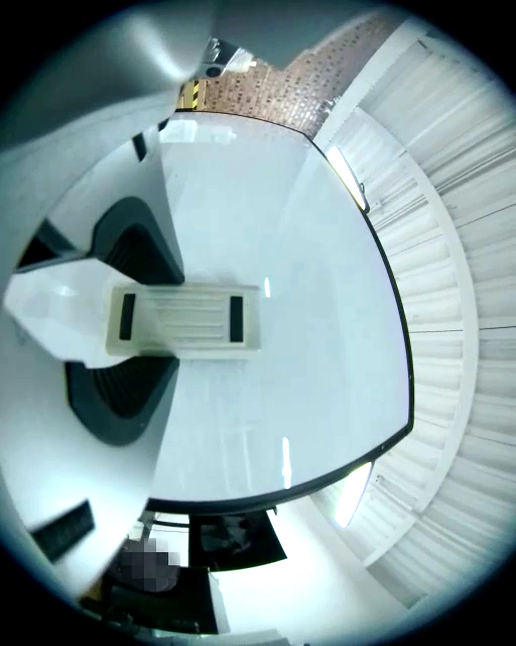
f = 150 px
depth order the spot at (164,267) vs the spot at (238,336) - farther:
the spot at (238,336)
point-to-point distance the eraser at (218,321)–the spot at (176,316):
0.028m
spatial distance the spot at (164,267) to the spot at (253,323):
0.064m
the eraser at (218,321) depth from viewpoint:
0.097m
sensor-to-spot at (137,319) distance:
0.087m
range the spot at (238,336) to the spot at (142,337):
0.067m
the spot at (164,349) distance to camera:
0.088m
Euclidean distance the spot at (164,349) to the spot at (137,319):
0.030m
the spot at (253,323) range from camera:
0.100m
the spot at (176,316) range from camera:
0.092m
